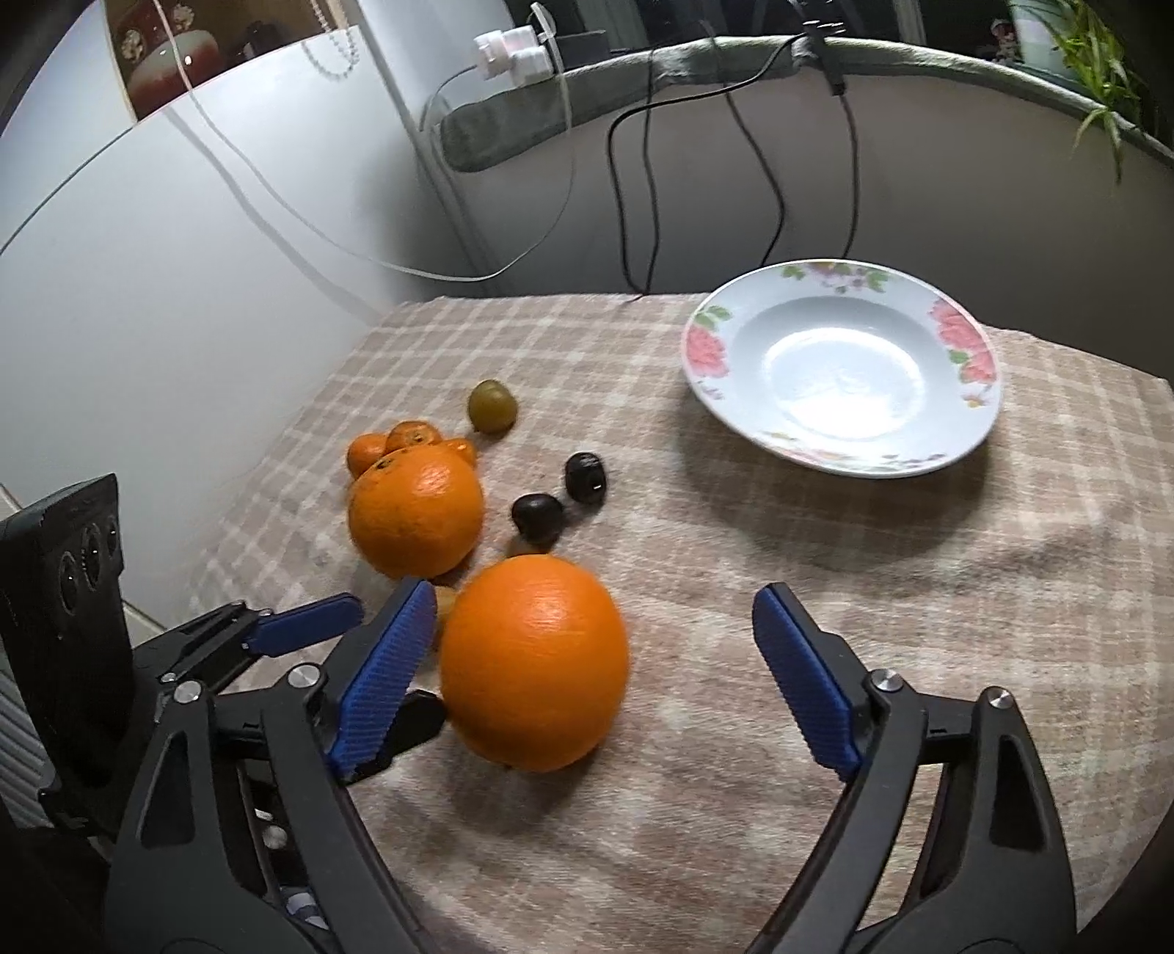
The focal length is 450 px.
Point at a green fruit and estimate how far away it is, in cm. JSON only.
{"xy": [491, 402], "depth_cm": 26.8}
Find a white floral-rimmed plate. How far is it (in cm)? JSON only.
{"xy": [853, 369], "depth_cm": 22.0}
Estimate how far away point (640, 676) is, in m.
0.16
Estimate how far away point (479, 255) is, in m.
0.57
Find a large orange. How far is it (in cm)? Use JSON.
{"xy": [536, 643], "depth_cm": 11.7}
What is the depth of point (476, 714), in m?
0.11
